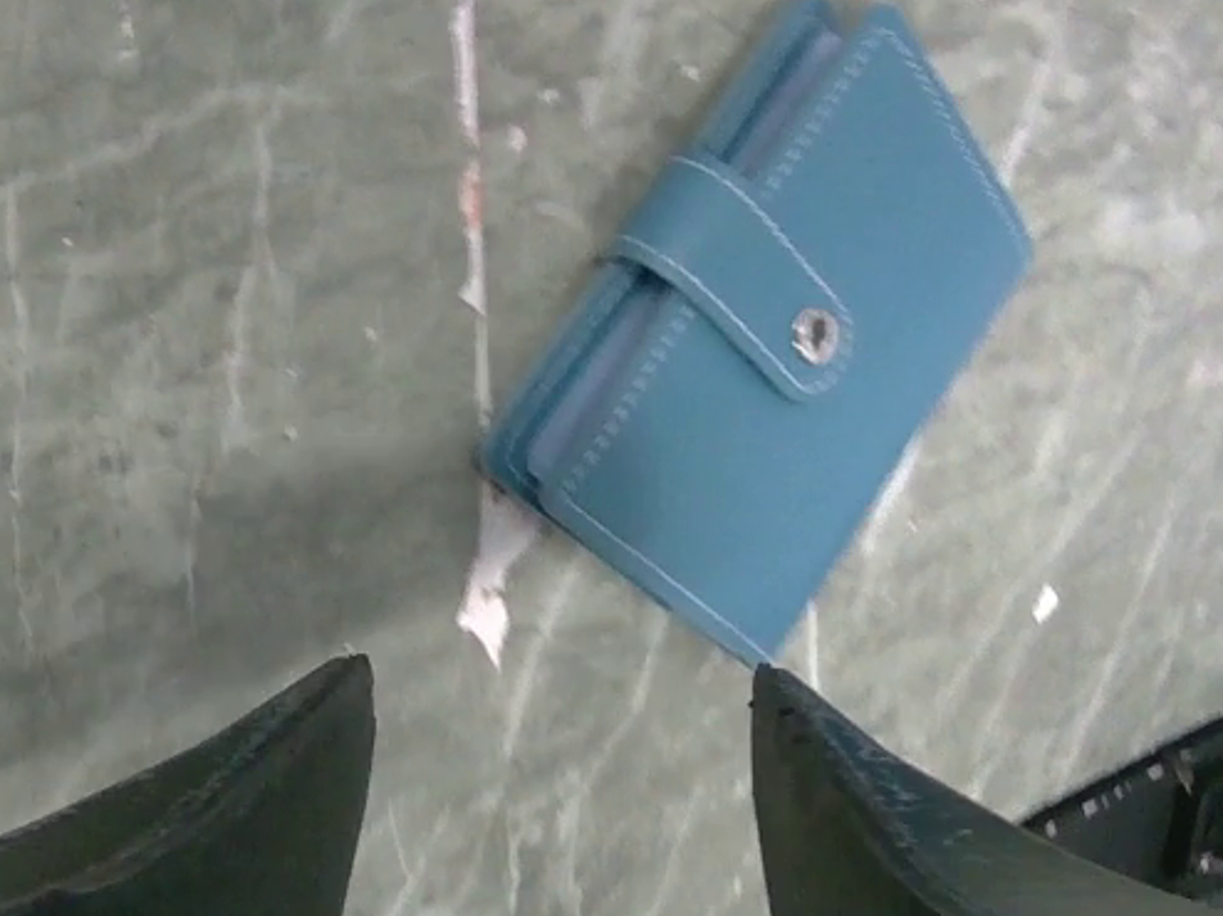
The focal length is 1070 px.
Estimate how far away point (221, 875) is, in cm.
9.0
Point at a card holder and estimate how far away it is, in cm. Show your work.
Location: (800, 290)
Opposite edges: (615, 568), (935, 76)
Size in pixels = sqrt((935 - 615)^2 + (568 - 76)^2) = 587 px
Physical size ≈ 10.4 cm
Depth = focal length * physical size / size in pixels = 1070 * 10.4 / 587 = 19.0 cm
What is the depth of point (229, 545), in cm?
16.6
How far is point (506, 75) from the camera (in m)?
0.17
